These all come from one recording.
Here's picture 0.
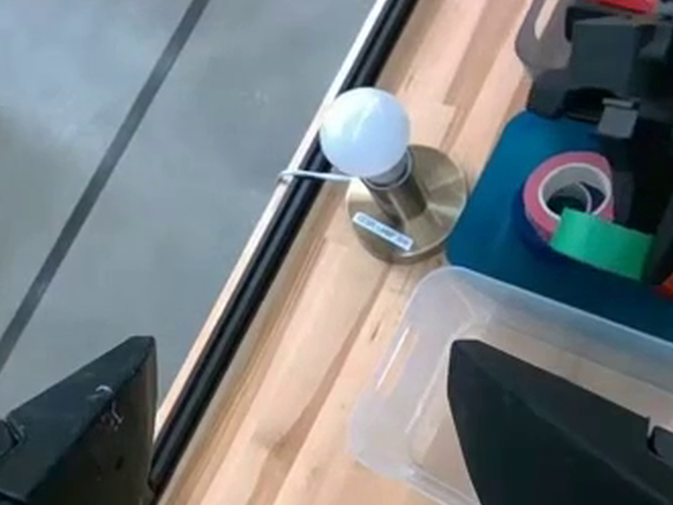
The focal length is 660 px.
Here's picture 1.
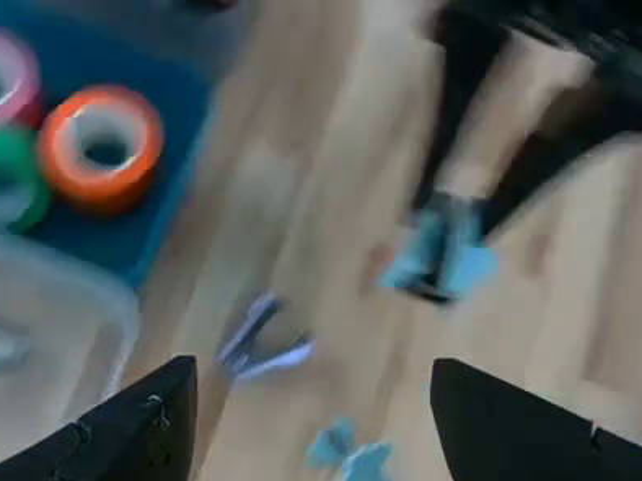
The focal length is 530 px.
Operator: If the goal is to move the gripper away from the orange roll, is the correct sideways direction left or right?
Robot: right
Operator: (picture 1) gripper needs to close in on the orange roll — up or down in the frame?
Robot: up
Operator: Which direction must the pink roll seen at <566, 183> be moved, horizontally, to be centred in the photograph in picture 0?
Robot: left
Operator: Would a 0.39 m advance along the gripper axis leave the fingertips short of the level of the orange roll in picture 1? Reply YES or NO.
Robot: NO
